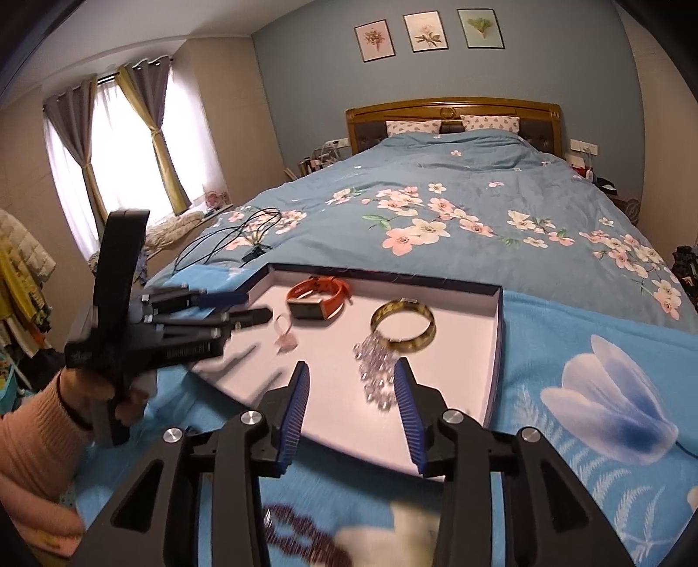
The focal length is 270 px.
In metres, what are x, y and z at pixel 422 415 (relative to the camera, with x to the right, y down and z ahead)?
(0.024, 0.037, 0.081)

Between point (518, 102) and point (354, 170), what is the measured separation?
4.662 ft

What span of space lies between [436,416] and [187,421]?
0.238 meters

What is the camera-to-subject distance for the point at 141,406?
0.532 feet

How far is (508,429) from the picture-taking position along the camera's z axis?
5.95 inches

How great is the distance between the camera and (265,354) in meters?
0.264

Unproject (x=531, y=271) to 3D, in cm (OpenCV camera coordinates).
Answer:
(32.0, -5.4, 39.4)

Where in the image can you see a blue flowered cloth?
(589, 393)

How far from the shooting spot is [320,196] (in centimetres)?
100.4

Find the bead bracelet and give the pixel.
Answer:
[375, 367]

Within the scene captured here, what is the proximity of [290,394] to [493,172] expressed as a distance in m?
1.313

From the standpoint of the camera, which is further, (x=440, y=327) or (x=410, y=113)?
(x=410, y=113)

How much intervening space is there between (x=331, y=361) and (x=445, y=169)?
3.523ft

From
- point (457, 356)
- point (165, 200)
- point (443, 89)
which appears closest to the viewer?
point (457, 356)

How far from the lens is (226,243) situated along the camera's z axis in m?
0.847

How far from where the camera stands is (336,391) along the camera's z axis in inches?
8.40

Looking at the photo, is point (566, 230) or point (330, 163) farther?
point (330, 163)

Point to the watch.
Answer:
(319,299)

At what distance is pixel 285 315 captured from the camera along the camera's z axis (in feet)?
1.010

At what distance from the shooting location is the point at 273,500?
14.4 centimetres
